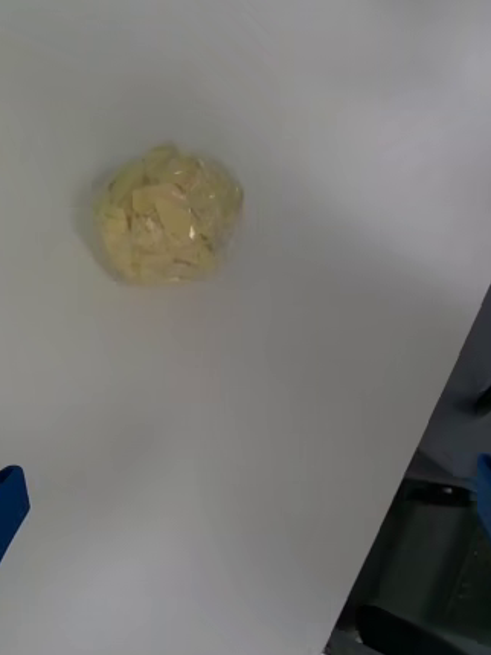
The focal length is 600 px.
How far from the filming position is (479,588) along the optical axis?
1.416 ft

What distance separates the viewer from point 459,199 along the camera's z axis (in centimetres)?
39.4

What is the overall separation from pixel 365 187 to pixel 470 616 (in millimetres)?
309

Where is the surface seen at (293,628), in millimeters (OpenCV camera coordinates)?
(24, 147, 296)

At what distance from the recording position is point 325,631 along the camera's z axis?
30.2 cm

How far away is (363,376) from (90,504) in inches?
6.32

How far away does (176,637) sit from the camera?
275 millimetres

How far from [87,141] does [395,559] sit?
0.43 metres

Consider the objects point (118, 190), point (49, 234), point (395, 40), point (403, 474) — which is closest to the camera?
point (118, 190)

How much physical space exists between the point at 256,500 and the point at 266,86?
23.7 cm

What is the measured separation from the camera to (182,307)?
0.31 metres

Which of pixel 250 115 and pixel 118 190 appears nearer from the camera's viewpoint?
pixel 118 190

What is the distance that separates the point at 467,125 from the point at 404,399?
0.20 meters

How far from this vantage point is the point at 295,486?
31.1cm

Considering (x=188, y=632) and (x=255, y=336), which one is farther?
(x=255, y=336)

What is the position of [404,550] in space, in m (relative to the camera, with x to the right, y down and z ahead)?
(0.141, 0.196, 0.530)

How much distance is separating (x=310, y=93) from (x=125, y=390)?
215mm

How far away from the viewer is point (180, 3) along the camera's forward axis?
13.61 inches

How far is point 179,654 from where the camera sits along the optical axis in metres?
0.27

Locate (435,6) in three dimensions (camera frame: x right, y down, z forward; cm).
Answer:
(13.8, -23.4, 42.5)

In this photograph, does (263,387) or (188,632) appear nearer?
(188,632)

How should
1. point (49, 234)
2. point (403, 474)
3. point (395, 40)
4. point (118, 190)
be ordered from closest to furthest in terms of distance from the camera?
point (118, 190)
point (49, 234)
point (403, 474)
point (395, 40)

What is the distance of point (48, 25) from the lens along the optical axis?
31.2 centimetres
